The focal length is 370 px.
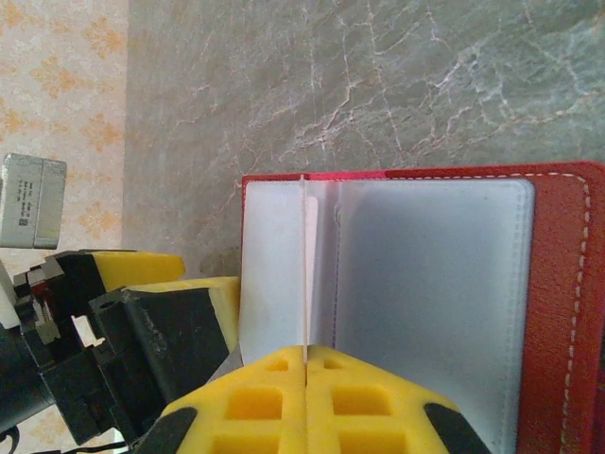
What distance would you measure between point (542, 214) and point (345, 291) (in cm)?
6.7

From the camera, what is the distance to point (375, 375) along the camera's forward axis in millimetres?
74

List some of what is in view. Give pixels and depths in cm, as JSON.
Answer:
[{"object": "open card holder", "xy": [560, 331], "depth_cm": 7.5}]

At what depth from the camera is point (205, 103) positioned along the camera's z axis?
10.46 inches

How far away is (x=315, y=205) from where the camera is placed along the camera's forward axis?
0.140 meters

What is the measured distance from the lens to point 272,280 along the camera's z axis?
163mm

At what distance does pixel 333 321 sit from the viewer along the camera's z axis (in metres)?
0.133

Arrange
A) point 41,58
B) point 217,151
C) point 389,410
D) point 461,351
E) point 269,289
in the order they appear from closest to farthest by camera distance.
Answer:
point 389,410
point 461,351
point 269,289
point 217,151
point 41,58

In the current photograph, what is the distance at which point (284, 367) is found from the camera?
8.1cm

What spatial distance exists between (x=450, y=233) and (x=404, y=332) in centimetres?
3.3

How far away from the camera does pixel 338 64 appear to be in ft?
0.464

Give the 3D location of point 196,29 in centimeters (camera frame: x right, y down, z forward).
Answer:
(-8.6, -15.1, 28.5)

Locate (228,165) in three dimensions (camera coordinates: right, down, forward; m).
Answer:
(-0.049, -0.037, 0.230)

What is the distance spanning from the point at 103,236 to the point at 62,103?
0.698 feet

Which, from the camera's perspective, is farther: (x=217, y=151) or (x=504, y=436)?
(x=217, y=151)

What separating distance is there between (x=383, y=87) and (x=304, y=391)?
0.319ft

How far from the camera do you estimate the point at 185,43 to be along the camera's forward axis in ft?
1.013

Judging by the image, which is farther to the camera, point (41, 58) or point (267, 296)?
point (41, 58)
